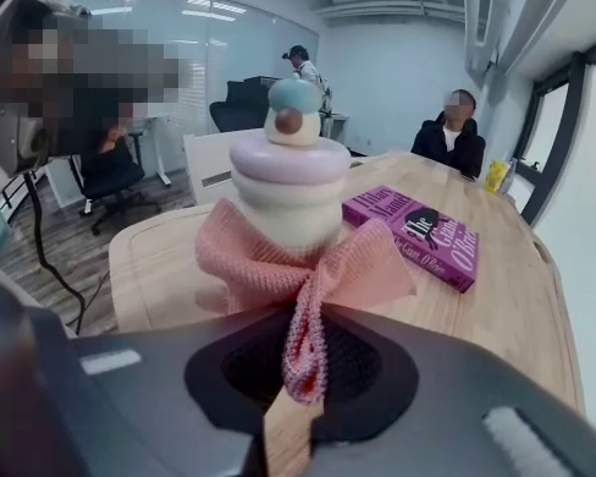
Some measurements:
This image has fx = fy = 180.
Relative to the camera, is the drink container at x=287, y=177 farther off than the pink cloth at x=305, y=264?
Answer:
no
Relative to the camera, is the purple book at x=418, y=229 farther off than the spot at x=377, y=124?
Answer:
no
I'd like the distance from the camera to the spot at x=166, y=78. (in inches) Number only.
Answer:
57
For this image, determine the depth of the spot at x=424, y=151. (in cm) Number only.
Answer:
96
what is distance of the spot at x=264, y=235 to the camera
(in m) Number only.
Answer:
0.11
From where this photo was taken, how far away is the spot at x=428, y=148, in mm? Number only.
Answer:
939
